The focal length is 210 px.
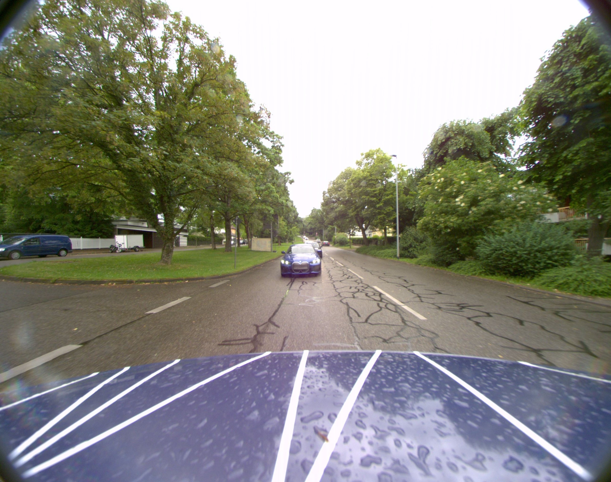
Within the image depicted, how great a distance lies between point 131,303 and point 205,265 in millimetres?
8173

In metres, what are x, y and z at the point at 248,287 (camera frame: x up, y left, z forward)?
(-1.67, 2.19, 8.10)

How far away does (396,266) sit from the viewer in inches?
539

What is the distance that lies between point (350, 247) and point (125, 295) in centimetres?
3668

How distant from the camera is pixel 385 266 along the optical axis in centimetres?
1369

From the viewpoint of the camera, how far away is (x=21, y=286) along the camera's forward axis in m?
7.49

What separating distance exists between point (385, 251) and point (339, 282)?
44.9 ft

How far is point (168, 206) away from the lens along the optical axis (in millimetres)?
12004

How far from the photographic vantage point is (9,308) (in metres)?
5.33

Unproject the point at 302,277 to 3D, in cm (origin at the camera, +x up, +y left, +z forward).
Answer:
(-149, 17, 928)

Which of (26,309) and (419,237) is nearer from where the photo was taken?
(26,309)

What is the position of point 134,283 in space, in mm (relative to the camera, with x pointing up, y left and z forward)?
(-1473, 6399, 7991)

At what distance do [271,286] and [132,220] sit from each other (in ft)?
145

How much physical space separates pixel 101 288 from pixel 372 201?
19406mm

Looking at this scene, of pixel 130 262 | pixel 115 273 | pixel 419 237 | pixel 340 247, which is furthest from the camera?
pixel 340 247

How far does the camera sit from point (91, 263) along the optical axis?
12.2 m

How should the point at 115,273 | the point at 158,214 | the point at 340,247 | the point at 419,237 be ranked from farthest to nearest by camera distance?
1. the point at 340,247
2. the point at 419,237
3. the point at 158,214
4. the point at 115,273

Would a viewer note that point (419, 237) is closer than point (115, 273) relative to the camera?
No

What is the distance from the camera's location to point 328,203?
31.1 m

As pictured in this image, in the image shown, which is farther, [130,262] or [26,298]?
[130,262]

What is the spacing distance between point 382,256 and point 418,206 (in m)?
5.37

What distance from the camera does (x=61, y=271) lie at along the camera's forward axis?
9.59m

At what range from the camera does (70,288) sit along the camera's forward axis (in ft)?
24.5
